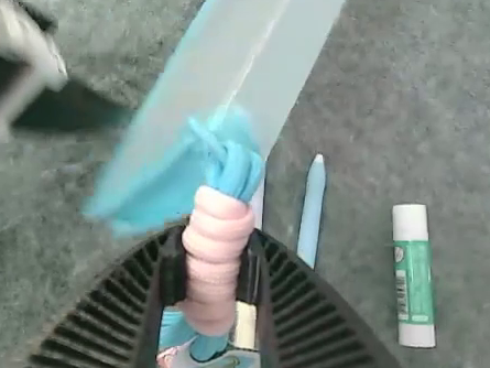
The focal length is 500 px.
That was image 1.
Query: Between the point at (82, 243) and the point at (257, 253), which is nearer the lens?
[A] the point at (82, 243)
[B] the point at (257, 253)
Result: [B] the point at (257, 253)
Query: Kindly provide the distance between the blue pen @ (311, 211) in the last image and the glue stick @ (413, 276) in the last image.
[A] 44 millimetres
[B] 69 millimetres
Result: [B] 69 millimetres
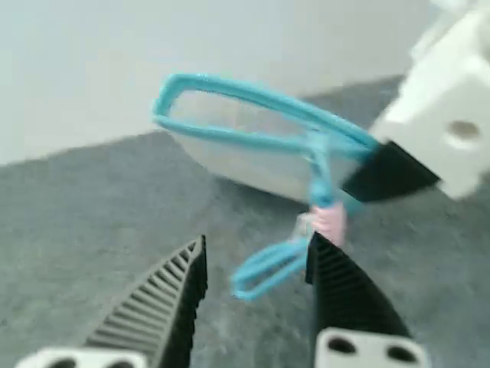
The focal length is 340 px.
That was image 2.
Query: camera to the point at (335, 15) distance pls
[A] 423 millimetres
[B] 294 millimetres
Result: [A] 423 millimetres
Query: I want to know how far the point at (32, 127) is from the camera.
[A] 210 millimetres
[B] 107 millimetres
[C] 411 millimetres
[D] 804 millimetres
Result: [C] 411 millimetres
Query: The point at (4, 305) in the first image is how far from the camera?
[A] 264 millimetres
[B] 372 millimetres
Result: [A] 264 millimetres
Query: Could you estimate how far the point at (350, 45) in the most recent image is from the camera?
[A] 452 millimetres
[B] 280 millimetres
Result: [A] 452 millimetres
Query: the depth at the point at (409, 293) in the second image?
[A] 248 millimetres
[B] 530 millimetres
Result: [A] 248 millimetres
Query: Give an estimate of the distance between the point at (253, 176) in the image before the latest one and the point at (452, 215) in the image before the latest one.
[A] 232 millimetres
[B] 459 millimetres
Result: [A] 232 millimetres
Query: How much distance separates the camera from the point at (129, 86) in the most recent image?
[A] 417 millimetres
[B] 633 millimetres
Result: [A] 417 millimetres
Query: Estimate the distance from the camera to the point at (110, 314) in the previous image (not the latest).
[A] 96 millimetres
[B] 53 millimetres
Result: [A] 96 millimetres
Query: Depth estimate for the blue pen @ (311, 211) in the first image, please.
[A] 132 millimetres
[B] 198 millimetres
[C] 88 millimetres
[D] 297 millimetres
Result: [D] 297 millimetres
